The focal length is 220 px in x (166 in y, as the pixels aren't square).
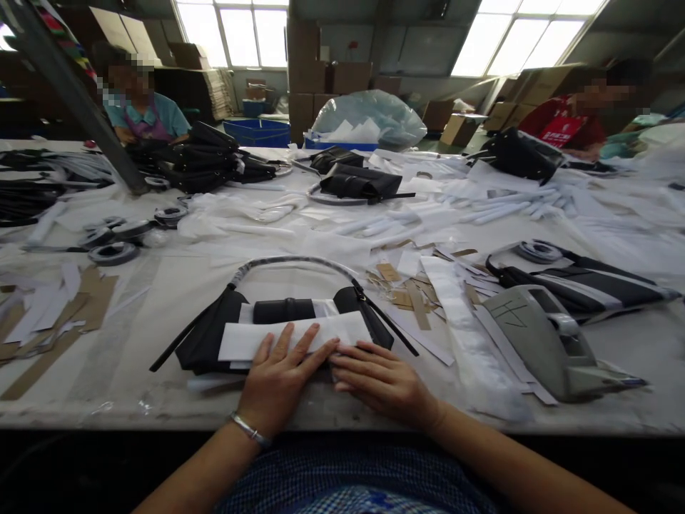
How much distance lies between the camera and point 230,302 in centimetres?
37.2

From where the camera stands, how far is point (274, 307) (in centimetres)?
39.1

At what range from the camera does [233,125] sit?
6.817ft

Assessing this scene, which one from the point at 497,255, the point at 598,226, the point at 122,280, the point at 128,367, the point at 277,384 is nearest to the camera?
the point at 277,384

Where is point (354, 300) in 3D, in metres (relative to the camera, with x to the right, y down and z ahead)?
(0.020, 0.107, 0.410)

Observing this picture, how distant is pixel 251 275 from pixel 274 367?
0.293 m

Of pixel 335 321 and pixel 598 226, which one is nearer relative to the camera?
pixel 335 321

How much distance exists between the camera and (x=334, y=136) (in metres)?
1.633

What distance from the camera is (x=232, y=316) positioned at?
1.147 ft

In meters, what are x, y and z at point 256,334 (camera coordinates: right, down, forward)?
(-0.136, 0.161, 0.335)

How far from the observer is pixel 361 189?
79.7 cm

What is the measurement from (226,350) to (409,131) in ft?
8.383

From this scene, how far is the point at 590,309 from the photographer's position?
0.444 m

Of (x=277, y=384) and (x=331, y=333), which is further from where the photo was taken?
(x=331, y=333)

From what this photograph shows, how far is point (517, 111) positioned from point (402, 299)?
6.315 m

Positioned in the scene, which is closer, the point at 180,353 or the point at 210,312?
the point at 180,353

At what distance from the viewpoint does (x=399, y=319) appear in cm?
46.1

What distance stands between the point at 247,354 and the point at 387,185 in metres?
0.784

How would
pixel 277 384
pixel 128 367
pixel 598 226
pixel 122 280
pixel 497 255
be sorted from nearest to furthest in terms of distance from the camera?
pixel 277 384
pixel 128 367
pixel 122 280
pixel 497 255
pixel 598 226

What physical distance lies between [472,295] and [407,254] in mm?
195

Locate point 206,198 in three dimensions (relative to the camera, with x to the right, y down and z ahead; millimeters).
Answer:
(-465, -264, 708)

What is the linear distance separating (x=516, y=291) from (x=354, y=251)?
339mm

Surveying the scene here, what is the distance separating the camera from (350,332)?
34.6 centimetres
